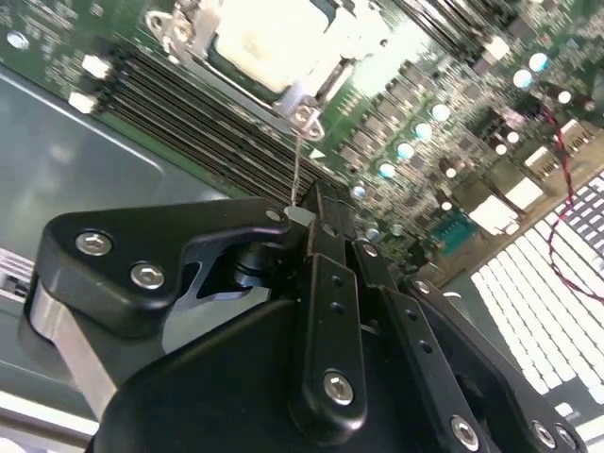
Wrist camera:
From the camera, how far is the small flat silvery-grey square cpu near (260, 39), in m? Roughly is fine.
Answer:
Roughly 0.17 metres from the viewpoint.
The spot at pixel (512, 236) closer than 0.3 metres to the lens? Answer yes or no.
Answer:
yes
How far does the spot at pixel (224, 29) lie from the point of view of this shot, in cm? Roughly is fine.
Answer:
Roughly 17 centimetres.
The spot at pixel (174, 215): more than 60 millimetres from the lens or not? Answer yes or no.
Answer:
yes
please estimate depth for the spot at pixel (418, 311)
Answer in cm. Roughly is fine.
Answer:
Maybe 10 centimetres.
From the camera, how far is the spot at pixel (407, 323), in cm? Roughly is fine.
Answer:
Close to 9 centimetres.
